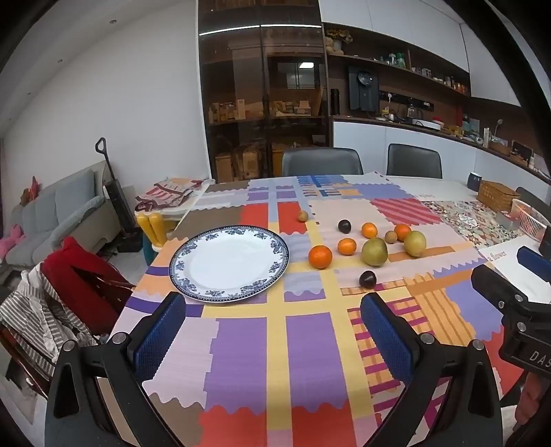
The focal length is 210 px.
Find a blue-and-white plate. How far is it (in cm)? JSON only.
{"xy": [224, 264], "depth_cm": 36.8}
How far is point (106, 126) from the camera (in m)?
1.34
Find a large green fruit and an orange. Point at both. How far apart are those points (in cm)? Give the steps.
Large green fruit: pixel (374, 255), depth ≈ 31.8 cm
Orange: pixel (320, 257), depth ≈ 33.2 cm
Difference in the image plane ≈ 9.0 cm
Depth difference = 33.2 − 31.8 = 1.4 cm
Total distance = √(difference in the image plane² + depth difference²) = √(9.0² + 1.4²) = 9.1 cm
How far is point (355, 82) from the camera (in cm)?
127.6
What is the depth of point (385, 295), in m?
0.28
